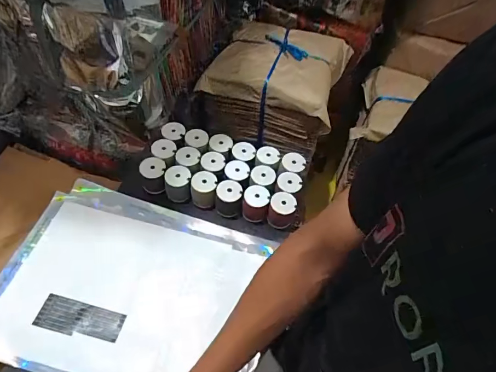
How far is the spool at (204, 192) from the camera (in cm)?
78.0
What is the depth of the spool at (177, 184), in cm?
78.7
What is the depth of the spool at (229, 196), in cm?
78.0
